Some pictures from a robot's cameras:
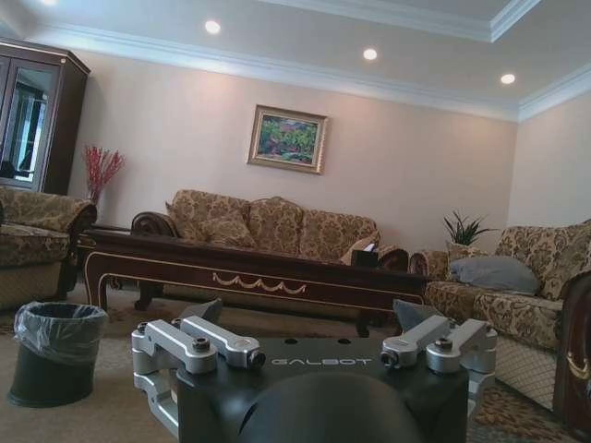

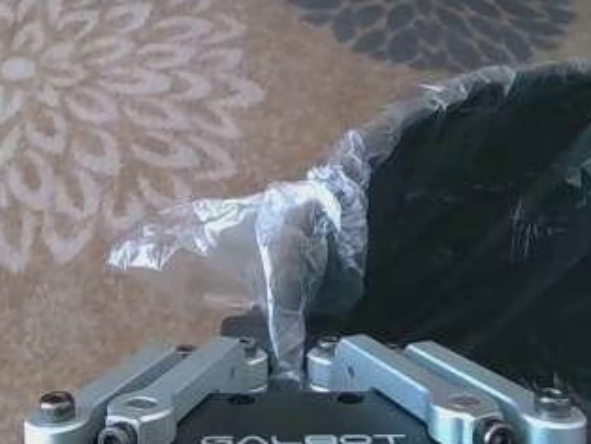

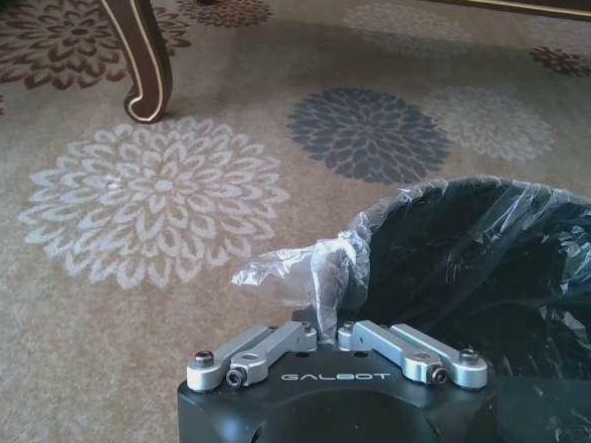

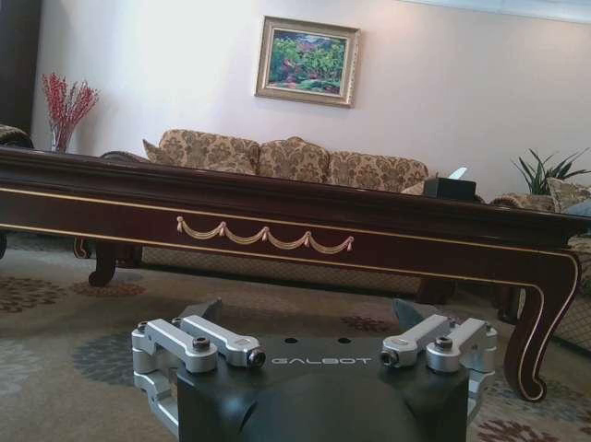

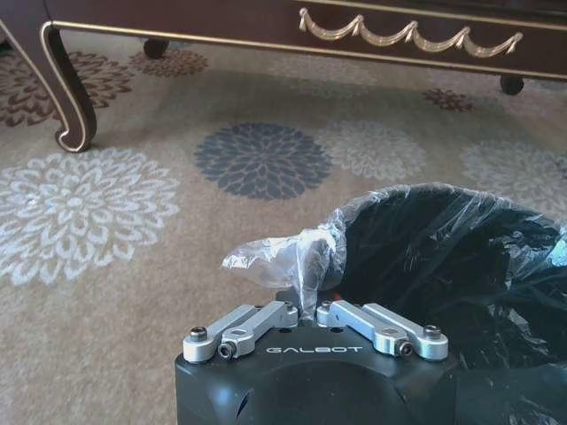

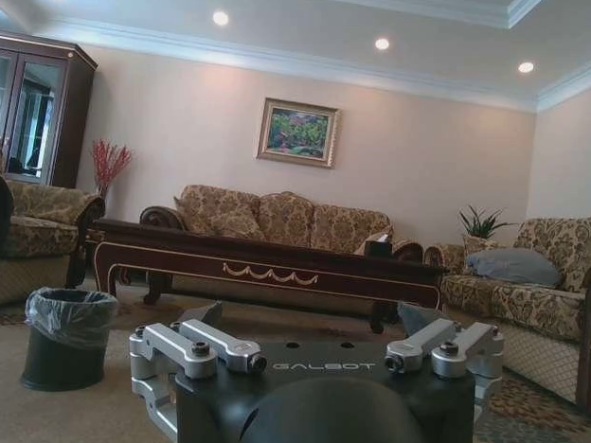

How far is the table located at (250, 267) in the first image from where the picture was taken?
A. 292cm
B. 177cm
B.
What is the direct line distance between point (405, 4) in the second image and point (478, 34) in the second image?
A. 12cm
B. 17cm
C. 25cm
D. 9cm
D.
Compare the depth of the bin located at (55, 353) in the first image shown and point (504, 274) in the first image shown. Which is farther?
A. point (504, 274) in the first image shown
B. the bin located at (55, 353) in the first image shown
A.
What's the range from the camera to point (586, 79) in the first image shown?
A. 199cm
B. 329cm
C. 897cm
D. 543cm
B.
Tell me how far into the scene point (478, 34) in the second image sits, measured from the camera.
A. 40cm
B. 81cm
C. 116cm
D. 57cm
B.
